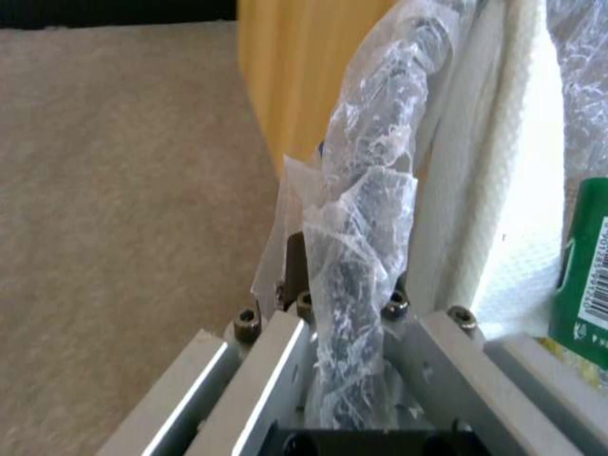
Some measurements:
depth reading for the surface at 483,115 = 120 mm
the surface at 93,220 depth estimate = 335 mm
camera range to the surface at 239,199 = 389 mm
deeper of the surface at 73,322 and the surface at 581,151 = The surface at 73,322
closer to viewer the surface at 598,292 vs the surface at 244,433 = The surface at 244,433
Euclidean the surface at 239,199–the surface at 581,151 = 324 mm
